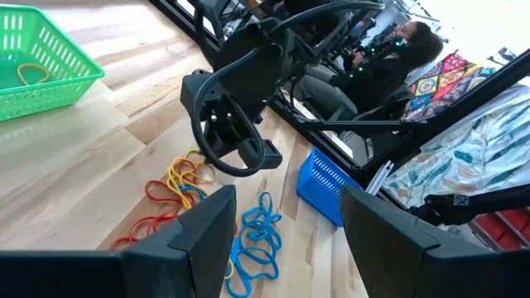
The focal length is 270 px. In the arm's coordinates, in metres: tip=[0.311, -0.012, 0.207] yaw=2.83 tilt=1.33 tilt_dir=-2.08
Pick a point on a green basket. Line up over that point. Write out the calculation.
Green basket: pixel (36, 44)
Spot straight below the gripper: below the picture
Error right in the picture ≈ -0.222 m
Error up in the picture ≈ 0.259 m
Picture right, in the arm's axes = (cos(yaw), sin(yaw)) = (cos(2.83), sin(2.83)) = (-0.952, 0.307)
Picture up, in the arm's axes = (-sin(yaw), cos(yaw)) = (-0.307, -0.952)
Move = error right · picture right + error up · picture up = -0.222 · (-0.952, 0.307) + 0.259 · (-0.307, -0.952) = (0.132, -0.315) m
Target = tip + move = (0.311, -0.012) + (0.132, -0.315) = (0.443, -0.327) m
Length of the move = √(0.132² + (-0.315)²) = 0.342 m
Lined up before the move (within 0.02 m)? 0.342 ≥ 0.02, so no
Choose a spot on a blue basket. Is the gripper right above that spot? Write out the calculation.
Blue basket: pixel (320, 189)
Spot straight below the gripper: below the picture
Error right in the picture ≈ 0.251 m
Error up in the picture ≈ 0.285 m
Picture right, in the arm's axes = (cos(yaw), sin(yaw)) = (cos(2.83), sin(2.83)) = (-0.952, 0.307)
Picture up, in the arm's axes = (-sin(yaw), cos(yaw)) = (-0.307, -0.952)
Move = error right · picture right + error up · picture up = 0.251 · (-0.952, 0.307) + 0.285 · (-0.307, -0.952) = (-0.326, -0.194) m
Target = tip + move = (0.311, -0.012) + (-0.326, -0.194) = (-0.015, -0.206) m
Length of the move = √((-0.326)² + (-0.194)²) = 0.379 m
Lined up (within 0.02 m)? 0.379 ≥ 0.02, so no
